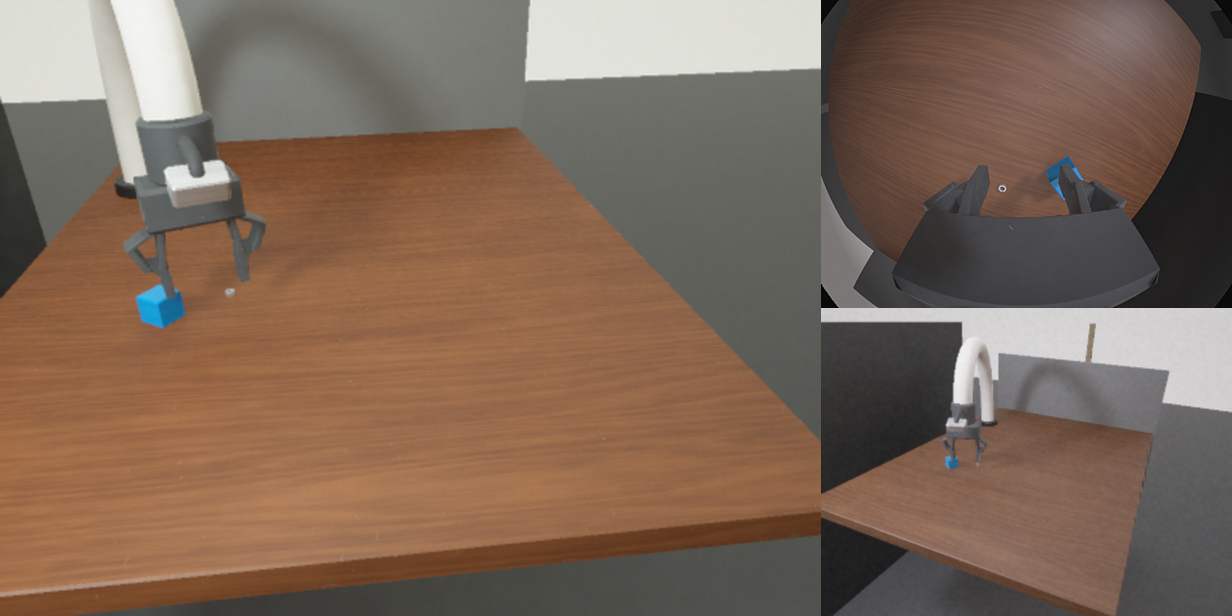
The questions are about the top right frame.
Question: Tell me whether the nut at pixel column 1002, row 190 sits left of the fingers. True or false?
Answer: True

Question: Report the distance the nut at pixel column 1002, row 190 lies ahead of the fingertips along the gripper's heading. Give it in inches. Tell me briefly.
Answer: Close to 1.4 inches.

